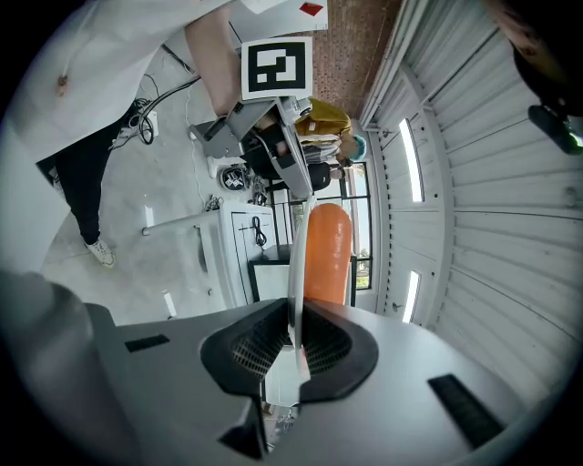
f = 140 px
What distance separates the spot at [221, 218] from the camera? Looks like 49.8 centimeters.
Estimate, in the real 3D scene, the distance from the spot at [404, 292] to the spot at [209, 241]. Around 329.9 centimeters.
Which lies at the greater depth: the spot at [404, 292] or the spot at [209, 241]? The spot at [404, 292].
